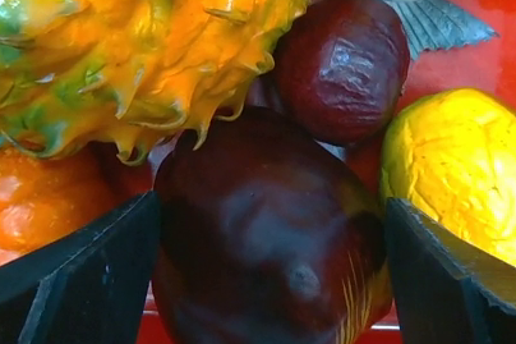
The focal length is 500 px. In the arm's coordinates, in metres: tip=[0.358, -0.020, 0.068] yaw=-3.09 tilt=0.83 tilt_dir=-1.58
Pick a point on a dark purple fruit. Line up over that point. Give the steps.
Dark purple fruit: pixel (271, 279)
Spot straight below the gripper: (270, 213)
Offset right in the picture ≈ -0.001 m
Offset up in the picture ≈ -0.010 m
Picture right, in the arm's axes = (cos(yaw), sin(yaw)) = (cos(-3.09), sin(-3.09)) = (-0.999, -0.052)
Picture up, in the arm's axes = (-sin(yaw), cos(yaw)) = (0.052, -0.999)
Move = offset right * picture right + offset up * picture up = -0.001 * (-0.999, -0.052) + (-0.010) * (0.052, -0.999) = (0.000, 0.010) m
Goal = tip + move = (0.358, -0.020) + (0.000, 0.010) = (0.358, -0.010) m
Distance to move = sqrt(0.000^2 + 0.010^2) = 0.010 m
Lined up to begin with (within 0.02 m)? 0.010 < 0.02, so yes
